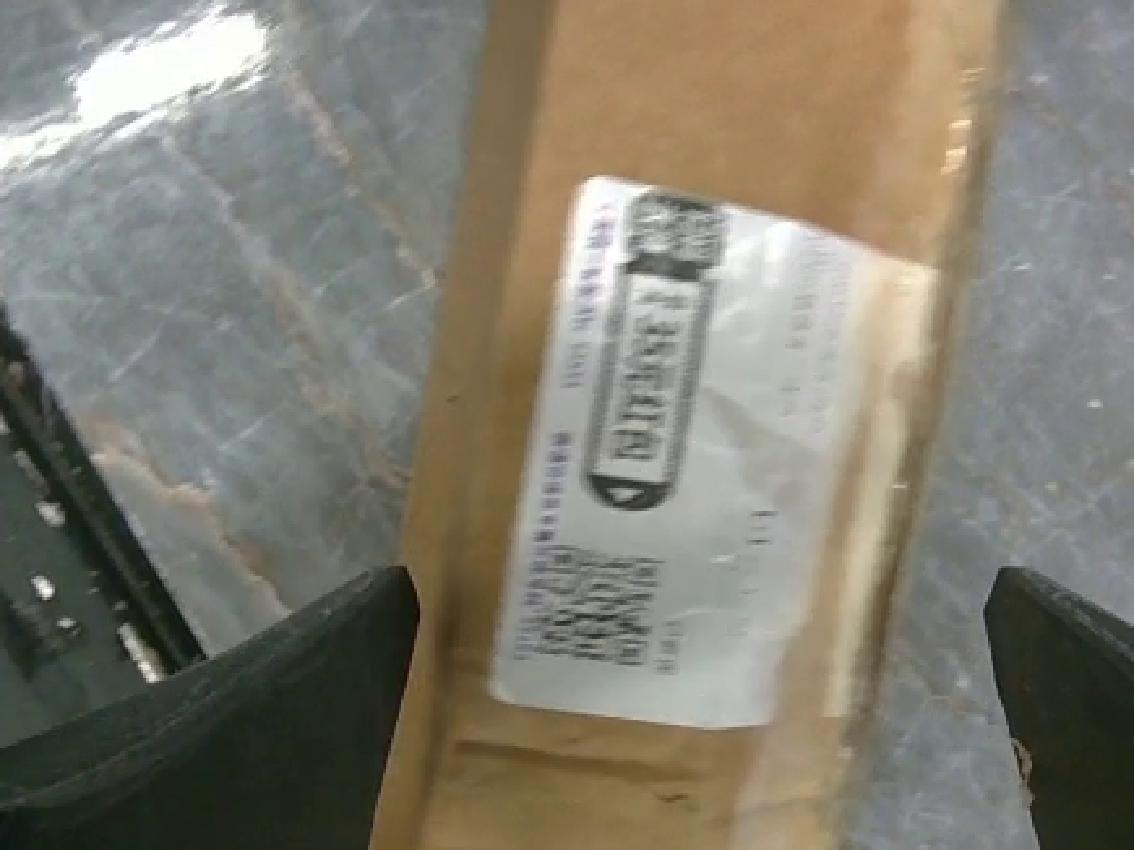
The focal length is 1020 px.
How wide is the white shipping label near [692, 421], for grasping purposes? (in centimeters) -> 5cm
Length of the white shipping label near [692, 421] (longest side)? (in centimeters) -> 8cm
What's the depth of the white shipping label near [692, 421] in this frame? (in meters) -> 0.15m
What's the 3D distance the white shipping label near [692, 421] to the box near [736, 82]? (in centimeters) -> 5cm
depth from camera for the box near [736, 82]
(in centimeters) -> 14cm
